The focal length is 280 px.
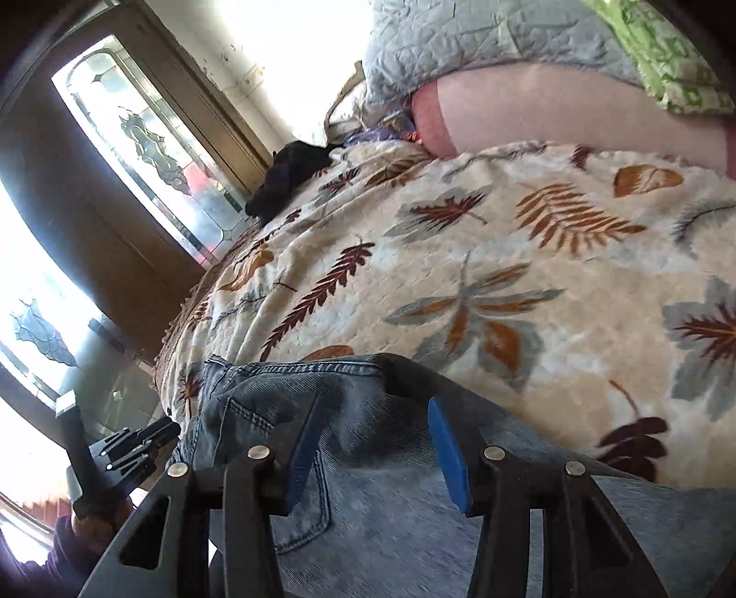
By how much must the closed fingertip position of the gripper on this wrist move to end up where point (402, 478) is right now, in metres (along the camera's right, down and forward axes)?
(0.016, 0.053, 0.018)

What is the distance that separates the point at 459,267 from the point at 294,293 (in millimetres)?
237

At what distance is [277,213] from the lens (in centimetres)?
71.5

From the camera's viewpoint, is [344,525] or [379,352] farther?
[379,352]

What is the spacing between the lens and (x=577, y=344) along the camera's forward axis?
0.583ft

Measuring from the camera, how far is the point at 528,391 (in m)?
0.18

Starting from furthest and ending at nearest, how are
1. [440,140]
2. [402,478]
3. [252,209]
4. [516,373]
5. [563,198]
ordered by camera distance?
[252,209]
[440,140]
[563,198]
[516,373]
[402,478]

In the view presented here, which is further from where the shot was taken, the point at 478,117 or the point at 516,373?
the point at 478,117

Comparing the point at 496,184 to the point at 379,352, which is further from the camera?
the point at 496,184

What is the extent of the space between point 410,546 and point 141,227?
1207mm

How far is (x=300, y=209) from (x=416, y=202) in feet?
1.12

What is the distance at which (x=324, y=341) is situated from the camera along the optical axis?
0.31m

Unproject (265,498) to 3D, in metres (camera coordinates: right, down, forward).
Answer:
(-0.029, 0.046, 0.061)

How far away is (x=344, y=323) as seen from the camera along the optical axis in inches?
12.47

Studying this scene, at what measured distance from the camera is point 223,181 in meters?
0.99

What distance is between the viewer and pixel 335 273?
0.39 metres

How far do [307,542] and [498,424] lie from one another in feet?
0.53

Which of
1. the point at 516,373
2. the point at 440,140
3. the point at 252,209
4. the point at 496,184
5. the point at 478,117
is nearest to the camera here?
the point at 516,373

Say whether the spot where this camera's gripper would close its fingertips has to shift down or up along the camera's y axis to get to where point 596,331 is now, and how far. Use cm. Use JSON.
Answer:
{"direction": "up", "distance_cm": 3.1}

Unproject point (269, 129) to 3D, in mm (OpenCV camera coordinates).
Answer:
(-489, -921, 1036)

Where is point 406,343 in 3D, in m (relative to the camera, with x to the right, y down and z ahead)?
(0.031, 0.017, 0.259)

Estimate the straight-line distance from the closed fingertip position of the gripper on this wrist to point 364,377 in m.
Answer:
0.06

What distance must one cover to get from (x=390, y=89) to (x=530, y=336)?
1.966 ft

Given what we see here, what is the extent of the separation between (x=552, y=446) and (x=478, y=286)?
169 mm

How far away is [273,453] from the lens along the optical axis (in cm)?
7.5

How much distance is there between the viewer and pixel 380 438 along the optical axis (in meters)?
0.17

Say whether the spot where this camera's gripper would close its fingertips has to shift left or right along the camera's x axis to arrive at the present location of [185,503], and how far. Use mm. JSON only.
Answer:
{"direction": "left", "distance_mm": 50}
